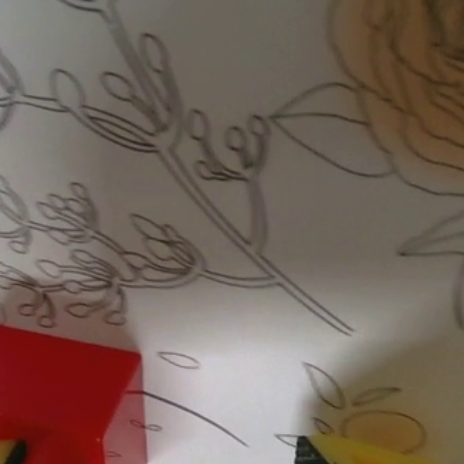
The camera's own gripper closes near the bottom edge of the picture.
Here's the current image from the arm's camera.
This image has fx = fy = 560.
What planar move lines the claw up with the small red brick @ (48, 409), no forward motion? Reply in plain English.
Jog 2 cm to the left and 1 cm up.

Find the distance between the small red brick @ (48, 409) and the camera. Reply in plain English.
Around 9 cm.

